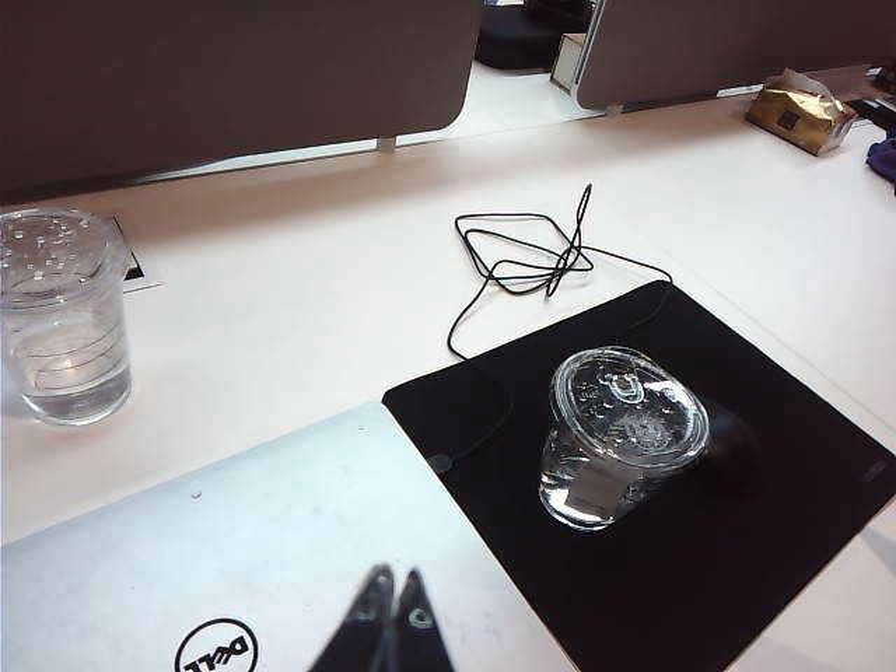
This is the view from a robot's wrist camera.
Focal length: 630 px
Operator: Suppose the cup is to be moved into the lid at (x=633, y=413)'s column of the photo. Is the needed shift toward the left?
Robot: no
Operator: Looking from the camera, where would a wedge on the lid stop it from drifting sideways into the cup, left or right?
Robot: left
